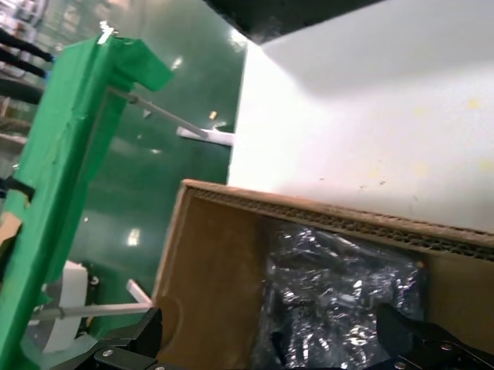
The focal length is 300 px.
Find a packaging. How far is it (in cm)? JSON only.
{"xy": [339, 285], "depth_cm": 27.2}
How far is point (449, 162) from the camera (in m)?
0.270
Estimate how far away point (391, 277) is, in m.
0.250
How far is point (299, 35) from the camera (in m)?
0.420
